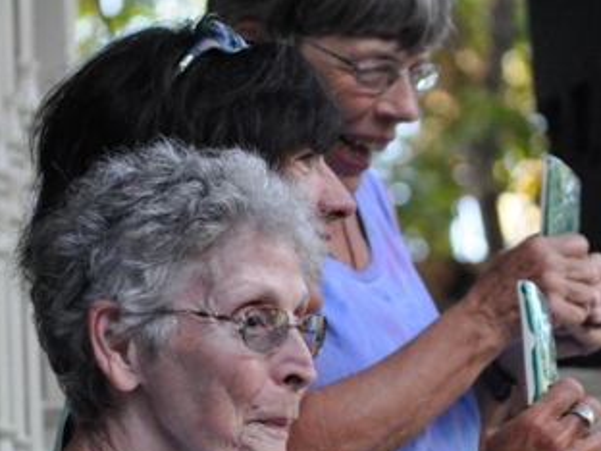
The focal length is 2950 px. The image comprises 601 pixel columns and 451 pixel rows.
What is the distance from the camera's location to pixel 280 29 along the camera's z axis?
4832 mm

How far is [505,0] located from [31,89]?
30.1 feet

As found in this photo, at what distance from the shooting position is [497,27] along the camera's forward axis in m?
15.6

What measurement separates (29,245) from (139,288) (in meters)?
0.35

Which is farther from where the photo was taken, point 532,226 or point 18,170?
point 532,226

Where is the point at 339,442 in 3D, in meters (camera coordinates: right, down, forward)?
(0.06, 0.31, 4.16)

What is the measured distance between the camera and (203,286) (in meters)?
3.30

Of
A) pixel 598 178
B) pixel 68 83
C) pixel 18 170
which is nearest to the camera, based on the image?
pixel 68 83

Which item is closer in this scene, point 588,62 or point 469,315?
point 469,315

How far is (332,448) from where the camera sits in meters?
4.16

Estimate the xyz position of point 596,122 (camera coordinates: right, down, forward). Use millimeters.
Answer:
(867, -302, 8660)

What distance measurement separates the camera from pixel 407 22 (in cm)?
483

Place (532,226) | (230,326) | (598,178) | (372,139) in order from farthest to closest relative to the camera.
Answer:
(532,226) > (598,178) > (372,139) > (230,326)

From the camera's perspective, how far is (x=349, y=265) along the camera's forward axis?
4810 millimetres

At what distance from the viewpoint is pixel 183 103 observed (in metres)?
3.66

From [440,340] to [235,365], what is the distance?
3.66 feet

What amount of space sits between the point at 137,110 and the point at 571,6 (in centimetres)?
554

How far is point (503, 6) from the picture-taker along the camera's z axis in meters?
15.8

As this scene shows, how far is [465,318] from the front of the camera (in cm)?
440

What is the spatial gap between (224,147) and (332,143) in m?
0.33

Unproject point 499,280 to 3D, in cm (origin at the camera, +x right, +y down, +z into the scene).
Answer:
(30, 8, 449)

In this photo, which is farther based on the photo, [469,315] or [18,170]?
[18,170]

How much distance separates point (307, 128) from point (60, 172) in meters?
0.33
